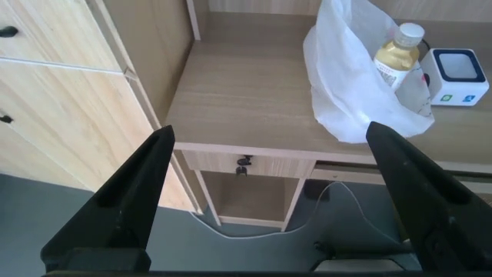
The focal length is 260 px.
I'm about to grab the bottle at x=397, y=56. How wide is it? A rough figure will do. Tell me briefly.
Probably around 6 cm.
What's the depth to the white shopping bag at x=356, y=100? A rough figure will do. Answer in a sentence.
It's roughly 44 cm from the lens.
